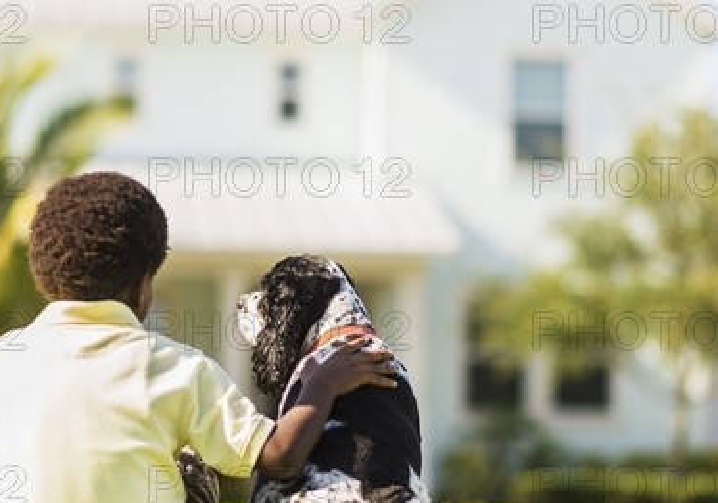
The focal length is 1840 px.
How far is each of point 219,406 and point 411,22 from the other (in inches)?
826

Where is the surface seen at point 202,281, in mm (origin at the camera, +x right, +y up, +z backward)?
(-2255, -429, -26427)

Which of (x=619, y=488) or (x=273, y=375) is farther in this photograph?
(x=619, y=488)

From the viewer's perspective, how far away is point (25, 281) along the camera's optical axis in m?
21.0

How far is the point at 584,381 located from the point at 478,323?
173cm

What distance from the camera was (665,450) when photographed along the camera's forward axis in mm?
26387

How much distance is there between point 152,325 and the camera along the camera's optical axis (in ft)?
79.1

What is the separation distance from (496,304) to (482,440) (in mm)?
1988

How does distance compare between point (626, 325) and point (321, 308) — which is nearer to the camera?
point (321, 308)

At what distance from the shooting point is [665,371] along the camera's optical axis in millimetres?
26308

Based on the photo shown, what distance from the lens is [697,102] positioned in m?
25.0

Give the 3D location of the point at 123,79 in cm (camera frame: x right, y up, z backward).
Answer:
(-346, 253, -2699)

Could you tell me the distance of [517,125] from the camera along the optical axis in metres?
26.5

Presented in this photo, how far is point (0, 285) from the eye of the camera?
20.7 meters

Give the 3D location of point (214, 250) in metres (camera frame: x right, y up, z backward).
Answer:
(-1.91, 0.01, -24.21)

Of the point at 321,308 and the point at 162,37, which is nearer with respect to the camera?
the point at 321,308

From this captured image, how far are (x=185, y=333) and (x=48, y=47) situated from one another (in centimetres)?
503

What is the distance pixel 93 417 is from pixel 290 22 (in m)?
21.6

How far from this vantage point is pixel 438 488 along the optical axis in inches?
955

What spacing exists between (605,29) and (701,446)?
20.3 feet

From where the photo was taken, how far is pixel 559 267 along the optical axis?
24254 millimetres
